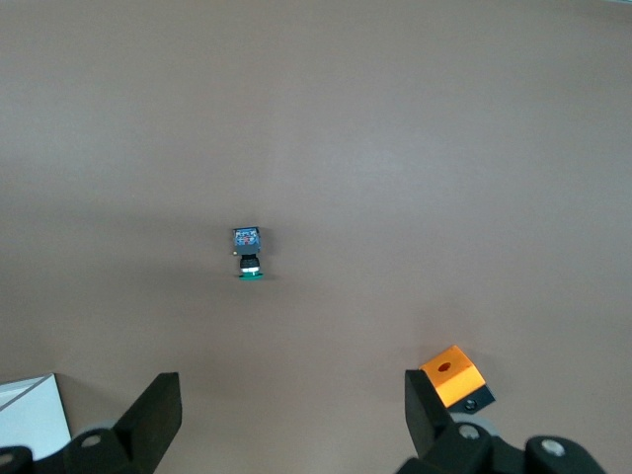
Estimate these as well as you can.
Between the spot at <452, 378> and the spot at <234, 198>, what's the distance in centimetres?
41.3 cm
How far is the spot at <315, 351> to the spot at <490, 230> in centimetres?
33.0 cm
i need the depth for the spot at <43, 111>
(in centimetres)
56.3 cm
